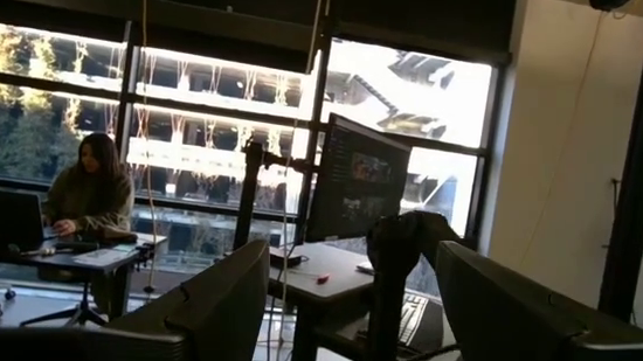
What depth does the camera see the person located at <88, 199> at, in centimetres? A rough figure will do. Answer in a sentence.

The camera is separated from the person located at <88, 199> by 203 centimetres.

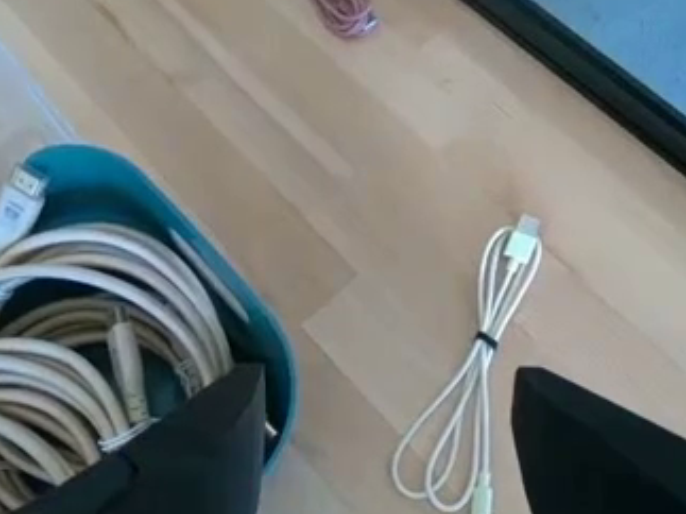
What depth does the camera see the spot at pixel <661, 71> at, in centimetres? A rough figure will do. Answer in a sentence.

The camera is separated from the spot at pixel <661, 71> by 147 centimetres.

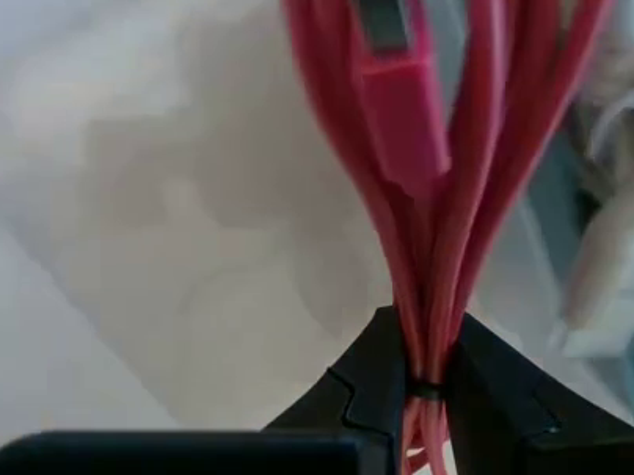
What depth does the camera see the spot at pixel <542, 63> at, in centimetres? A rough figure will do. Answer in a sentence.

The camera is separated from the spot at pixel <542, 63> by 7 centimetres.

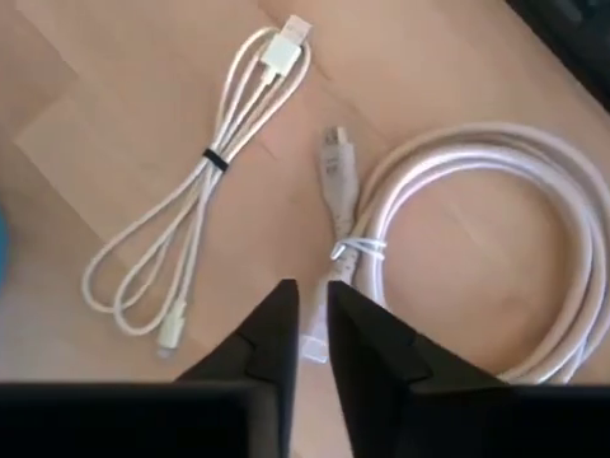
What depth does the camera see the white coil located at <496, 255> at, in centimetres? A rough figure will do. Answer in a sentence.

The camera is separated from the white coil located at <496, 255> by 22 centimetres.

